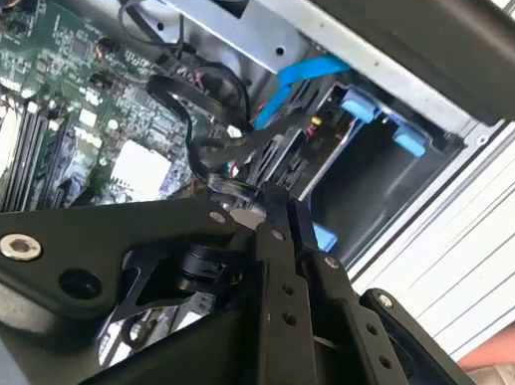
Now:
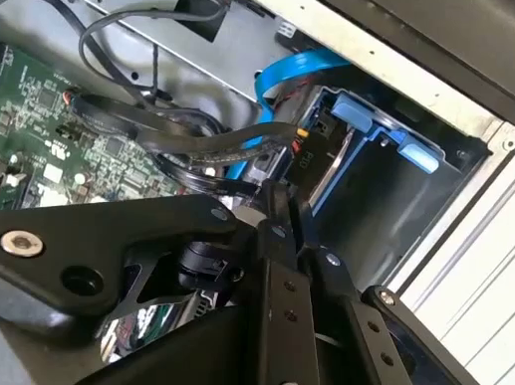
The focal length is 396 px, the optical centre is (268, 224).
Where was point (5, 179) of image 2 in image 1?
[47, 124]
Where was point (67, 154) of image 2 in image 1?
[100, 101]
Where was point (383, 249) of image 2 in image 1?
[377, 207]
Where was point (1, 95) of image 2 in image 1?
[37, 43]
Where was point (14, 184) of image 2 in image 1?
[55, 128]
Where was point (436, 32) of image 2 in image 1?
[431, 50]
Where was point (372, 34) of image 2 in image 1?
[378, 49]
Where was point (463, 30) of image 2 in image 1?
[453, 49]
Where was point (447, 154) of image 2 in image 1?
[433, 139]
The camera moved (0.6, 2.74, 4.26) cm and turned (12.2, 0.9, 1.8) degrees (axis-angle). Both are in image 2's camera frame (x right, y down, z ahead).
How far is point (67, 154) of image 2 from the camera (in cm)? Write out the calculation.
Match in image 1: (100, 101)
Lens distortion: small
With the camera's turn undone = (100, 101) rotated by (-12.2, -0.9, -1.8) degrees = (97, 194)
Disparity in y = 194 - 154 = 40 px
Pixels from centre = 194 - 224 = -30 px
Depth = (focal length * move down - pixels from centre * move ahead) / disparity = (396 * 2.74 - (-30) * 4.26) / 40 = (1085.04 - (-127.8)) / 40 = 1212.84 / 40 = 30.3 cm
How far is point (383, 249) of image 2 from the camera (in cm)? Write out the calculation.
Match in image 1: (377, 207)
Lens distortion: small
With the camera's turn undone = (377, 207) rotated by (-12.2, -0.9, -1.8) degrees = (372, 288)
Disparity in y = 288 - 249 = 39 px
Pixels from centre = 288 - 224 = 64 px
Depth = (focal length * move down - pixels from centre * move ahead) / disparity = (396 * 2.74 - 64 * 4.26) / 39 = (1085.04 - 272.64) / 39 = 812.4 / 39 = 20.8 cm
